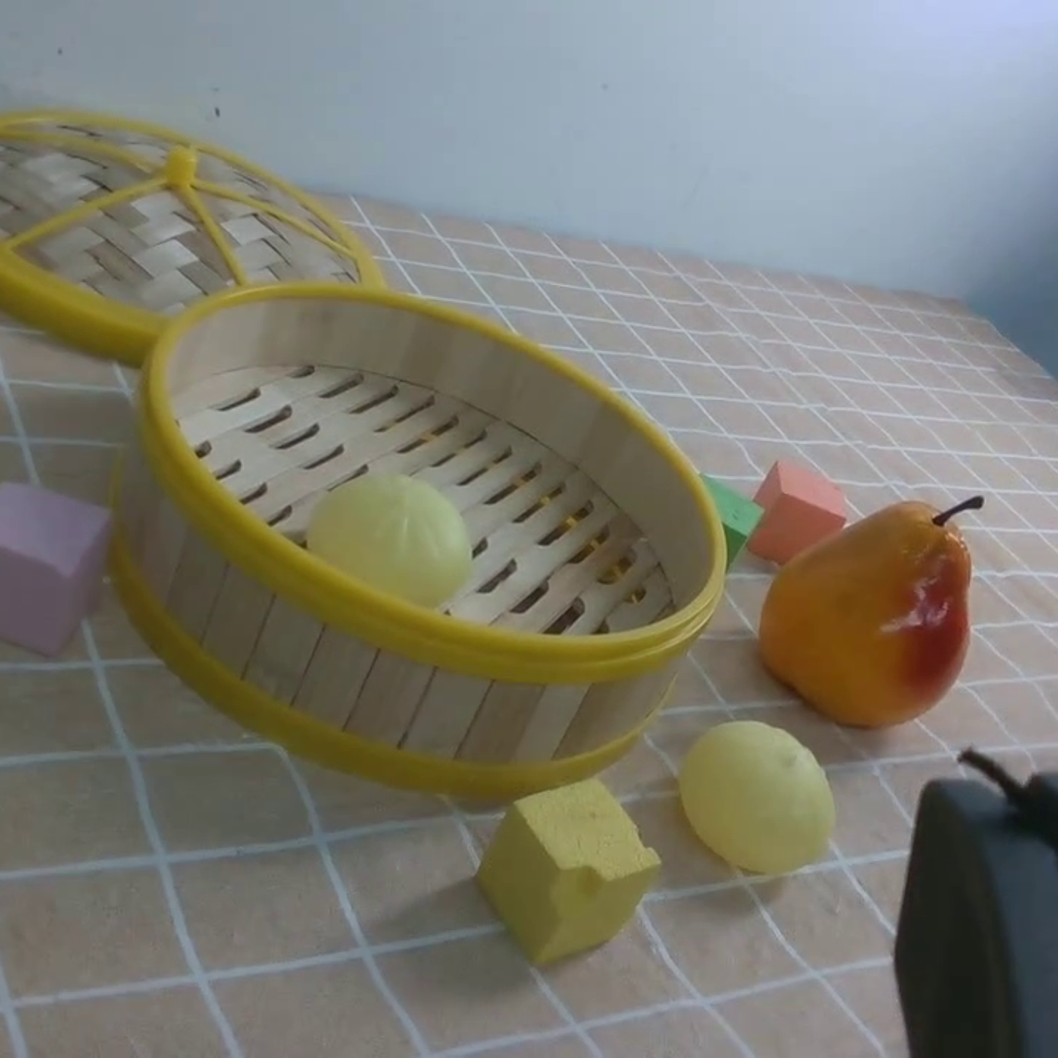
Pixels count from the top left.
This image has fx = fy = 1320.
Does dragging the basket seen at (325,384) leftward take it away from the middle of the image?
Yes.
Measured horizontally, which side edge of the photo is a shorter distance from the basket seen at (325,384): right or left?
Left.
